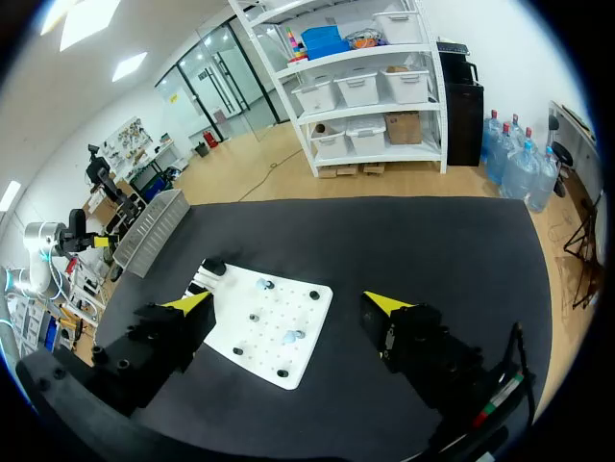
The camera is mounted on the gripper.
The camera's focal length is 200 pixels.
The range from the camera to the board at 264,332 is 26.7 centimetres.
The scene depth at pixel 186,151 is 428.7 centimetres.
In camera coordinates, pixel 189,162 has a depth of 419.4 centimetres.
Pixel 198,255 sits 46.0 centimetres from the camera.
Of pixel 308,262 and pixel 211,184, the more distant from the viewpoint is pixel 211,184.
The distance between the lens and pixel 400,254 is 27.3 centimetres.
Measured from the camera, pixel 177,298 is 38.6 centimetres away.
The distance of the board at 264,332 from pixel 177,298 is about 25.5 centimetres.
